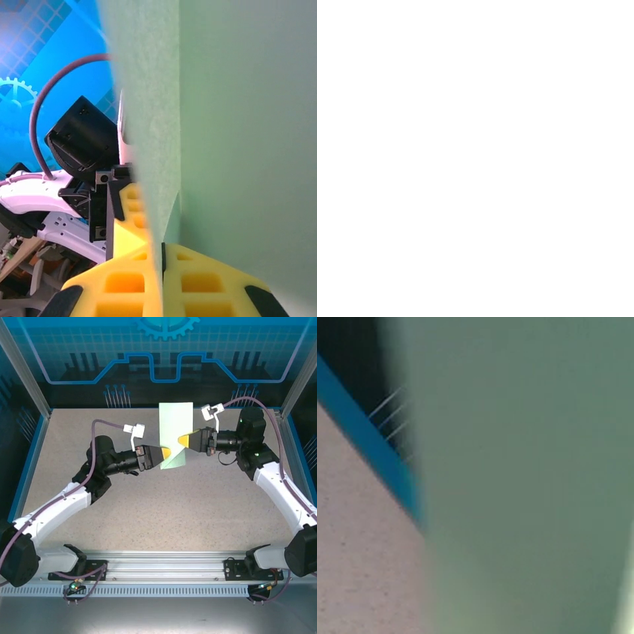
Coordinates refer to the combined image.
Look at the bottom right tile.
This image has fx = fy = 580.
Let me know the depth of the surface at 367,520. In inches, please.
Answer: 25.7 in
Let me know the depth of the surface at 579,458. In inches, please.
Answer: 2.9 in
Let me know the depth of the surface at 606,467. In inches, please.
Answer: 2.7 in
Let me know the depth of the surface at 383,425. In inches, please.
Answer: 31.9 in
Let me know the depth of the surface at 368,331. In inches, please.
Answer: 31.3 in
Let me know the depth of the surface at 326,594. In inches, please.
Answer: 21.5 in
